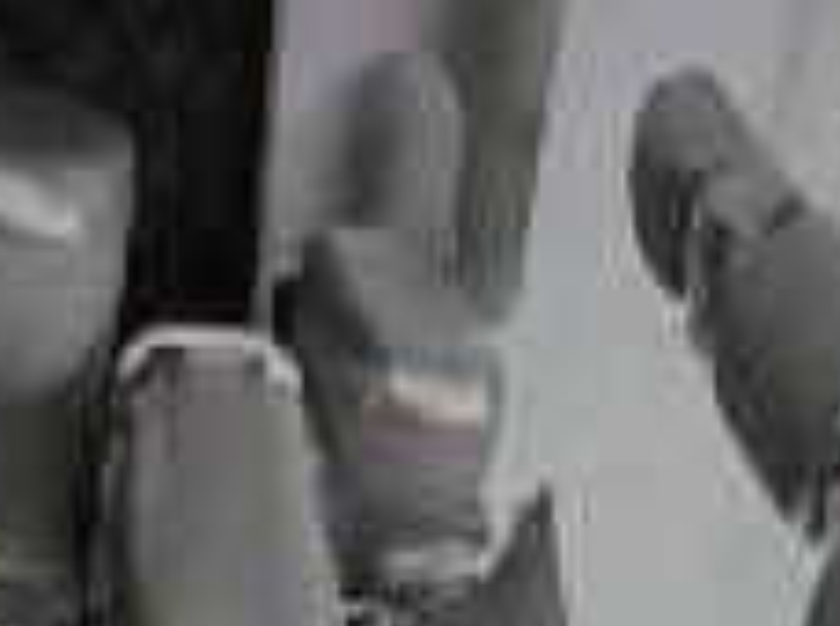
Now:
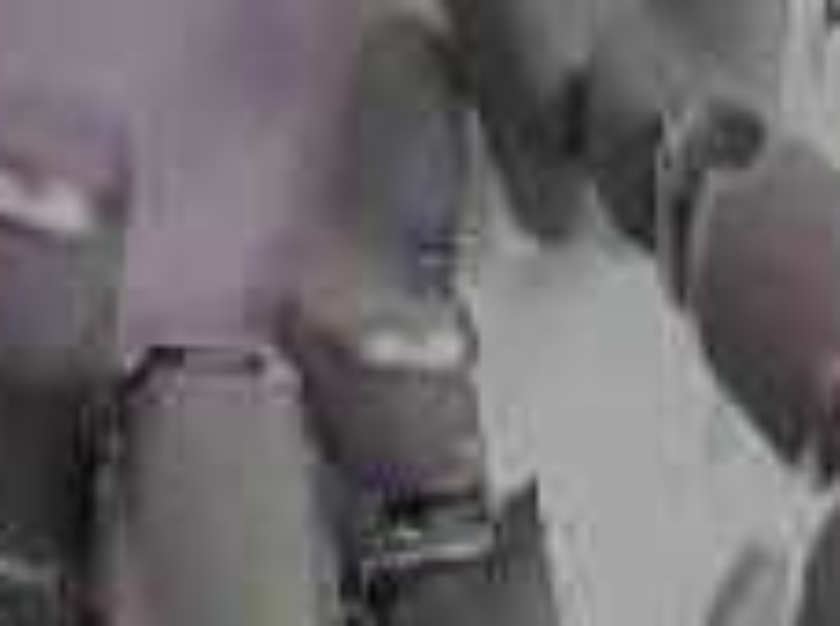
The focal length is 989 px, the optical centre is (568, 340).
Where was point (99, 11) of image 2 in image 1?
out of view
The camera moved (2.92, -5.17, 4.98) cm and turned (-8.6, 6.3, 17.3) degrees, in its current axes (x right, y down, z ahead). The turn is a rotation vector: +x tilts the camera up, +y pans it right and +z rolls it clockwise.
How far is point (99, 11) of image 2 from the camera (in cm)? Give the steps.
Same point in image 1: out of view, so can't triangulate
Depth by eye ≈ 9.3 cm
